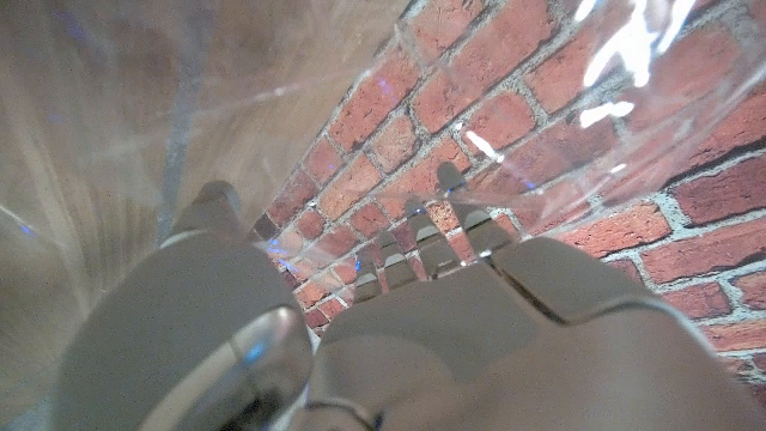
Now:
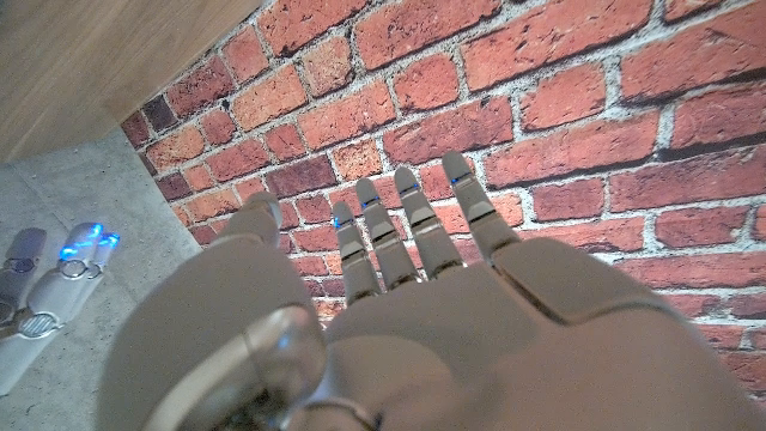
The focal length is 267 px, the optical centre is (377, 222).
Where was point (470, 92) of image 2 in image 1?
[550, 115]
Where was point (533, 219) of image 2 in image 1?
[686, 225]
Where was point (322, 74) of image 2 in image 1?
[391, 152]
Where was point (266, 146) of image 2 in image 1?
[353, 228]
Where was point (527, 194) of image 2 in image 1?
[665, 197]
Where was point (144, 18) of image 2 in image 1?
[254, 168]
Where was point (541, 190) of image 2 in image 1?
[686, 188]
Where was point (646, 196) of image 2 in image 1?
out of view
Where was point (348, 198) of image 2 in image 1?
hidden
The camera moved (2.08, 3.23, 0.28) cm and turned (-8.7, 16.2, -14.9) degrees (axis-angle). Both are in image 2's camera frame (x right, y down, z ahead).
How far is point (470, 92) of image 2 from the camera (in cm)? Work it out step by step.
Match in image 1: (550, 115)
Lens distortion: small, but non-square pixels can throw off triangulation
Depth ~ 35.6 cm
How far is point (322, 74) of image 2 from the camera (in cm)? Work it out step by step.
Match in image 1: (391, 152)
Lens distortion: small, but non-square pixels can throw off triangulation
Depth ~ 41.1 cm
